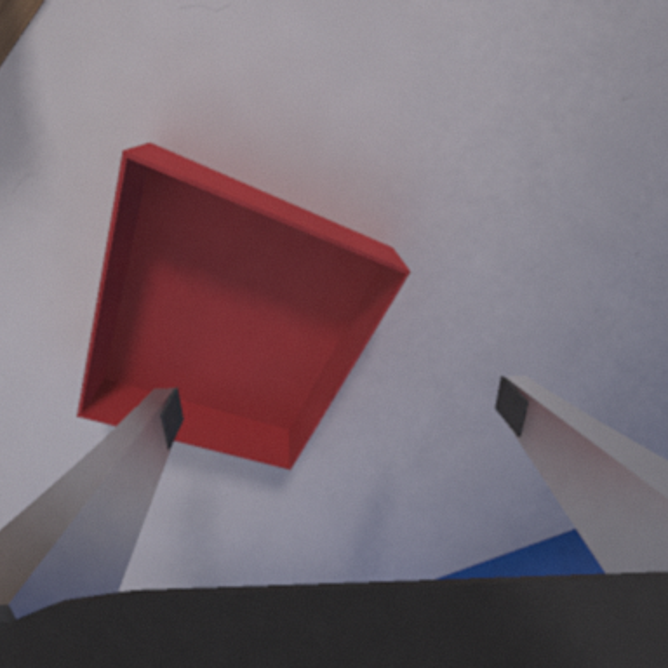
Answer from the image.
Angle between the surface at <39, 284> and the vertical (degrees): 90
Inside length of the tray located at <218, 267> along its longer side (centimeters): 11.6
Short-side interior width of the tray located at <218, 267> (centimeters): 10.2
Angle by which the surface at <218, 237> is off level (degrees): 0
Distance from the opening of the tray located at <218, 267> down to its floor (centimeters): 2.7
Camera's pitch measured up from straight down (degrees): 32
